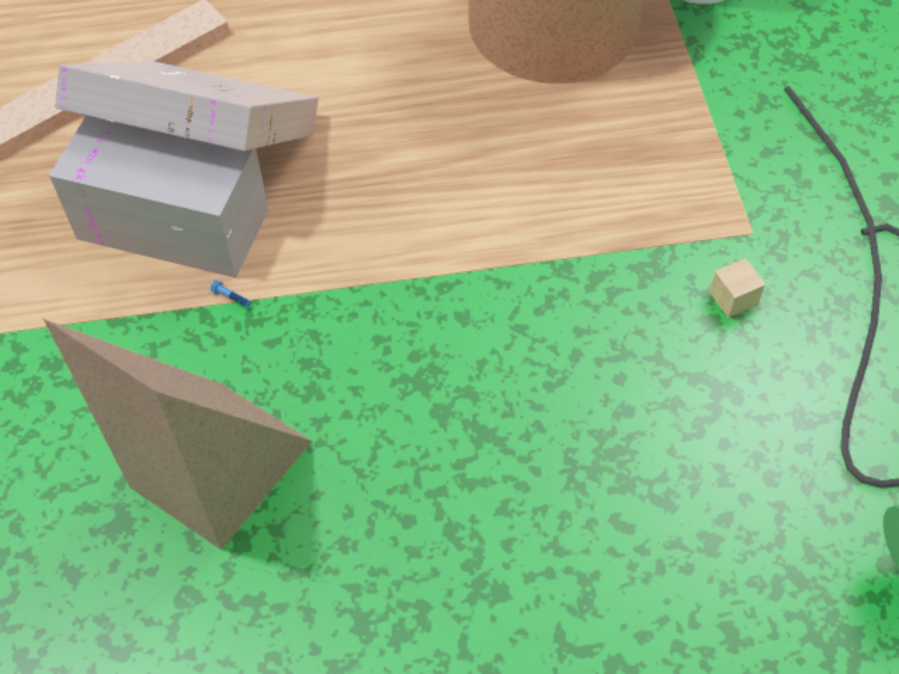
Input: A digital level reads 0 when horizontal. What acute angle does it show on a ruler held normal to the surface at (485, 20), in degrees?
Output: 1
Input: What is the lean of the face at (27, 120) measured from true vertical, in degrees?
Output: 88
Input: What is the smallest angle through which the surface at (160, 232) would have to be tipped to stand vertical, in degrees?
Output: 0
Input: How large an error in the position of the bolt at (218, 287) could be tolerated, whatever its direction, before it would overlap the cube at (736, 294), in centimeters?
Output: 21.7
